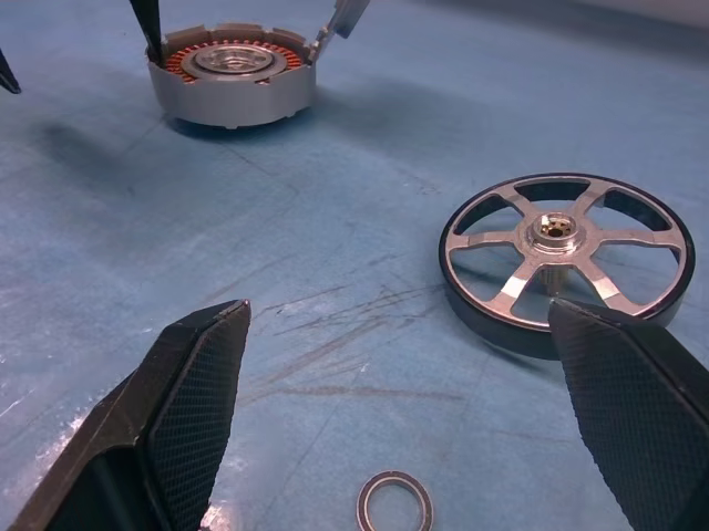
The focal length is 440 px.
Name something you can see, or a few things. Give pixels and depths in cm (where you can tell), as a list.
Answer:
- shiny six-spoked silver rotor wheel (565, 260): 15.5 cm
- small flat metal washer ring (396, 501)

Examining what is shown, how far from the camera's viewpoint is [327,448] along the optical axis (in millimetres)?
135

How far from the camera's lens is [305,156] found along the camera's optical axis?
0.24 metres

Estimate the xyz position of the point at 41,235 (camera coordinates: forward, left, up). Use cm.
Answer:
(18.9, 13.5, 1.4)

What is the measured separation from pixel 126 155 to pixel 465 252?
0.603 feet

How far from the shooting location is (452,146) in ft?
0.83

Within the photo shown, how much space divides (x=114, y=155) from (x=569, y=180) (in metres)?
0.23

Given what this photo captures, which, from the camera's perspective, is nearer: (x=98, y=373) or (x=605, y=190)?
(x=98, y=373)

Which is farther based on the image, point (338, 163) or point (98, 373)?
point (338, 163)

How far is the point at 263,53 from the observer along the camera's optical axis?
10.59 inches

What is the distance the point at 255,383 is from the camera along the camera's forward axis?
149mm

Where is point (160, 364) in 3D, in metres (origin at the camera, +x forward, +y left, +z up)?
(0.070, 0.030, -0.016)

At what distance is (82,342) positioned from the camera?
0.15 m

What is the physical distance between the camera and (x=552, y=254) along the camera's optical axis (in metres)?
0.16

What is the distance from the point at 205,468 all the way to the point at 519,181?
172mm

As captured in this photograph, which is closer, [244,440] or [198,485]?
[198,485]

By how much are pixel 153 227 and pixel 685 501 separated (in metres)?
0.20

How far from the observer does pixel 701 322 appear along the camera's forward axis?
0.18m
